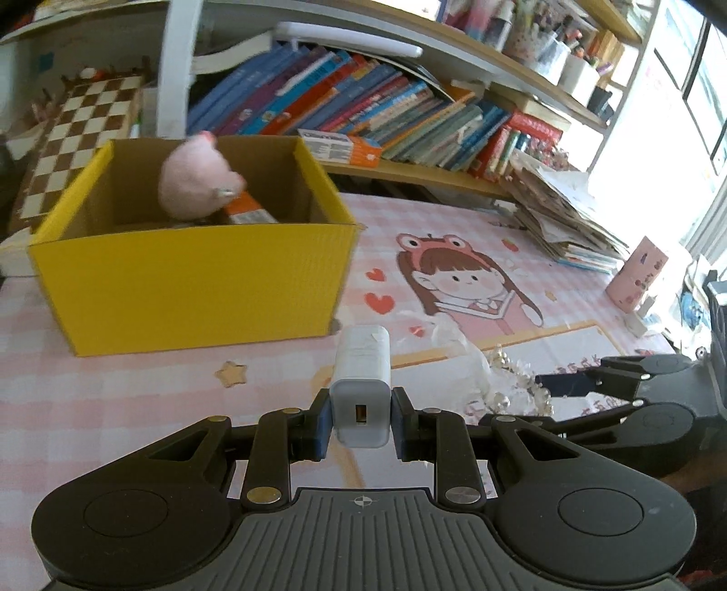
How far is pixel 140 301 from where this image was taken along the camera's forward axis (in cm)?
20.5

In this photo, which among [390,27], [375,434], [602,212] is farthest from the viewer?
[602,212]

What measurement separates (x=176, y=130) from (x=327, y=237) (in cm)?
34.2

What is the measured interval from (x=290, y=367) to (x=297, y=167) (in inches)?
9.01

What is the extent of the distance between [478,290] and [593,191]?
0.63 meters

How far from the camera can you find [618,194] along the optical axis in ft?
2.24

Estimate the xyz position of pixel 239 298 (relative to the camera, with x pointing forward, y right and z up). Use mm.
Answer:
(240, -93, 11)

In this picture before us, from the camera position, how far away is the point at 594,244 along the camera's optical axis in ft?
1.98

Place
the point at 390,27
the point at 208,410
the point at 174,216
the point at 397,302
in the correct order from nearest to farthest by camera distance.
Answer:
1. the point at 208,410
2. the point at 174,216
3. the point at 397,302
4. the point at 390,27

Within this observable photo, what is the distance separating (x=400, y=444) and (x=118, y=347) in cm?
24.9

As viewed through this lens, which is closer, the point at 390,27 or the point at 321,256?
the point at 321,256

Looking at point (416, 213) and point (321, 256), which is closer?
point (321, 256)

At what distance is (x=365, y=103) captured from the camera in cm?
51.7

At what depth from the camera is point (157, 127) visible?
1.160 ft

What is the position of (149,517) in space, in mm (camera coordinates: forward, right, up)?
(46, -41, -38)

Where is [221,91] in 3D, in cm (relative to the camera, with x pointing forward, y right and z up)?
(42.2, -22.9, 35.6)

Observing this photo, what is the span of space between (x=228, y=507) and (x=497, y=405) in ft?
0.64

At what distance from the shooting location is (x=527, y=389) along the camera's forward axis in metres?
0.23

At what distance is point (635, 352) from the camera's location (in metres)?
0.48

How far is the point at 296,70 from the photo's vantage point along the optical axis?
44.0cm

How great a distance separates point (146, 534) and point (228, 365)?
232 mm

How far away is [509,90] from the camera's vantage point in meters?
0.62

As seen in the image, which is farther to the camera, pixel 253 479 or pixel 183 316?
pixel 183 316
